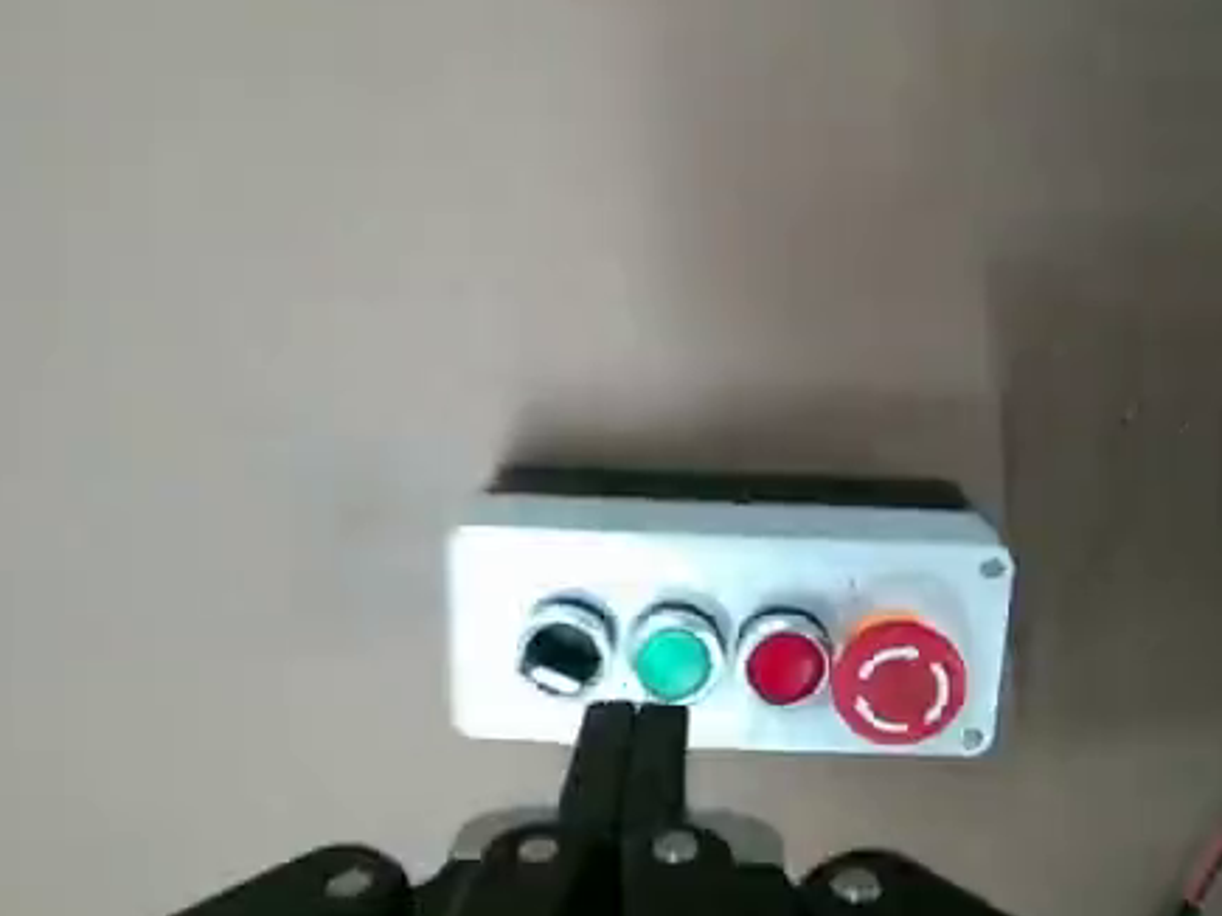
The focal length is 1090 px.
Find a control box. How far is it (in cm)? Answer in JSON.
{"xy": [501, 687], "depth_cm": 33.8}
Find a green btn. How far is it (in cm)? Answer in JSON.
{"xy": [672, 664], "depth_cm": 32.6}
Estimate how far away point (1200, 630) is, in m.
0.404
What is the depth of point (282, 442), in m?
0.390
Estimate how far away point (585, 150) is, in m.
0.365
